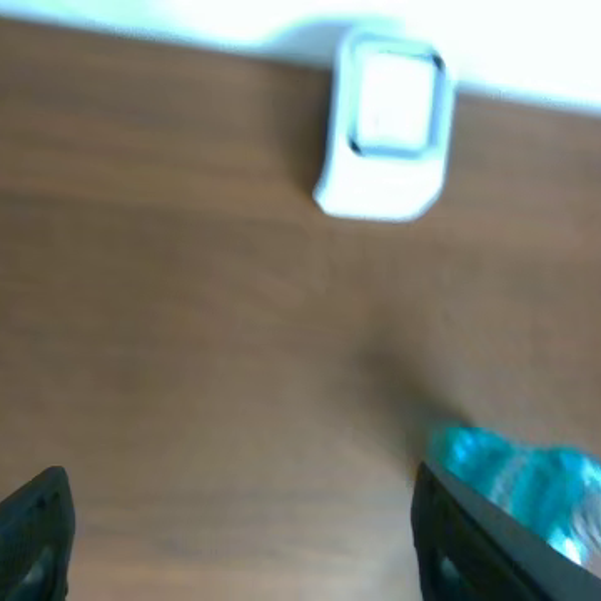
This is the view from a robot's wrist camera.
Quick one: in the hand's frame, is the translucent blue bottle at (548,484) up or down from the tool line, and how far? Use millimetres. down 182 millimetres
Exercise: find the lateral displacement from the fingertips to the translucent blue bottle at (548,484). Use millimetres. right 192 millimetres
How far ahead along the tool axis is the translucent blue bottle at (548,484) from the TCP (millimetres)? 185 millimetres
